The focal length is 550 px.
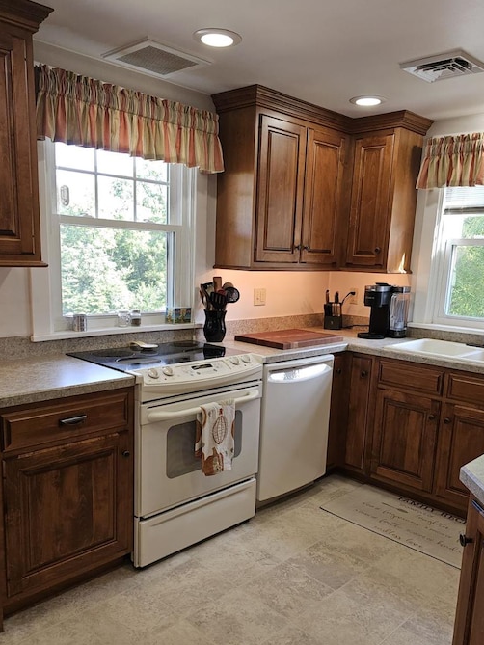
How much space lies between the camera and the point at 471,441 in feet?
9.86

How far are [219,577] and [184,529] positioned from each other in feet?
0.96

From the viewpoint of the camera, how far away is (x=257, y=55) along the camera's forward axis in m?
2.68

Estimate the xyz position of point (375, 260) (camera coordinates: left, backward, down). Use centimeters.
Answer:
(-92, -377, -42)

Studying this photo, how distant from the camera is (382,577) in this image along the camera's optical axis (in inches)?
98.6

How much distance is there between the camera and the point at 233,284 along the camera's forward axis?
358 cm

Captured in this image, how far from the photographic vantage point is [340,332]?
157 inches

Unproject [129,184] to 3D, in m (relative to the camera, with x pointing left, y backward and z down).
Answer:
(0.62, -3.07, -0.76)

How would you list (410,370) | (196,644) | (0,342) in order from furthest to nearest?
(410,370)
(0,342)
(196,644)

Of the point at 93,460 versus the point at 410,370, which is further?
the point at 410,370

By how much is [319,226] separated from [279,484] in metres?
1.72

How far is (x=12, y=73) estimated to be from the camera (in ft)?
7.29

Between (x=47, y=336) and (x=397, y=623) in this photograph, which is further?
(x=47, y=336)

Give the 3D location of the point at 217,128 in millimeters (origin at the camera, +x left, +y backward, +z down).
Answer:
(146, -3312, -1143)

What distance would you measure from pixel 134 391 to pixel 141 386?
0.05 meters

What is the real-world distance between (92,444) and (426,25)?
7.18ft

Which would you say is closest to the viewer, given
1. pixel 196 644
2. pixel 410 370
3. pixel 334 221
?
pixel 196 644

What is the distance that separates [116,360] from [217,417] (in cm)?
57

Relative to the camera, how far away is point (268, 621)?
217 cm

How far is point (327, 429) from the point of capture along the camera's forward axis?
3.46 meters

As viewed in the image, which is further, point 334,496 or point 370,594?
point 334,496

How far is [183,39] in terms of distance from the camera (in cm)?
252

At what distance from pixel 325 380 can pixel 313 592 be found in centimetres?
131
